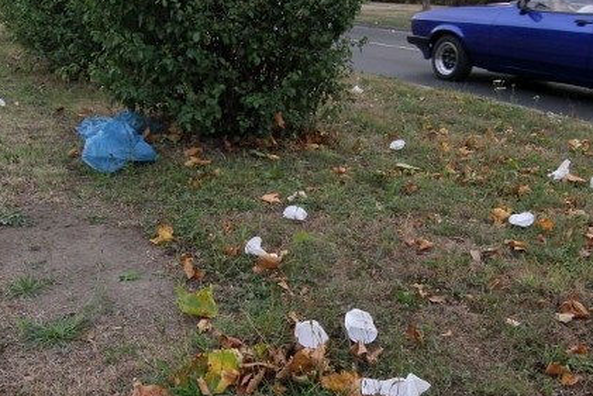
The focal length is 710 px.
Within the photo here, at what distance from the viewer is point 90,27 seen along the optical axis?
19.3 feet

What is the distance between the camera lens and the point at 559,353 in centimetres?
267

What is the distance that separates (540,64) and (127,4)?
507 centimetres

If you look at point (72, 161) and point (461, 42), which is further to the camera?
point (461, 42)

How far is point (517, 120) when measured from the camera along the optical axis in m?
6.47

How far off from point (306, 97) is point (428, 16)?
4.96 metres

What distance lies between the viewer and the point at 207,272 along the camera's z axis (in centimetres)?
330

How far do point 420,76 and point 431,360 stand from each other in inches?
304

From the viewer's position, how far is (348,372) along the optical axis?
2500 millimetres

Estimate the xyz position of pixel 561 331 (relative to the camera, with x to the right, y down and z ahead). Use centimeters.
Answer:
(107, 54, 284)

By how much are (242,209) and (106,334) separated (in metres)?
1.47

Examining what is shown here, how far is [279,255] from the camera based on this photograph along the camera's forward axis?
3.36 m

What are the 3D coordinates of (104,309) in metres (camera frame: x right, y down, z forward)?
(-0.80, 0.46, 2.95)

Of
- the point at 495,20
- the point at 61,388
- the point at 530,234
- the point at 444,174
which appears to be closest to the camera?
the point at 61,388

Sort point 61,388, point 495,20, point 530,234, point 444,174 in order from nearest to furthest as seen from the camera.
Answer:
point 61,388 < point 530,234 < point 444,174 < point 495,20

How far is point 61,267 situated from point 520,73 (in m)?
6.58

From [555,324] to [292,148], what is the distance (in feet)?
9.14

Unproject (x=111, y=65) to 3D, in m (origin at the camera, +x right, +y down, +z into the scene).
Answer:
(-1.35, -0.97, 5.22)

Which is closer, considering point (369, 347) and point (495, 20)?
point (369, 347)

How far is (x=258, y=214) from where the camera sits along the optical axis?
3.97 meters

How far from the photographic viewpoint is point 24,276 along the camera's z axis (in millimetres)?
3191

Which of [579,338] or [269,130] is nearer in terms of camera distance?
[579,338]

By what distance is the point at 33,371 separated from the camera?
8.25 ft
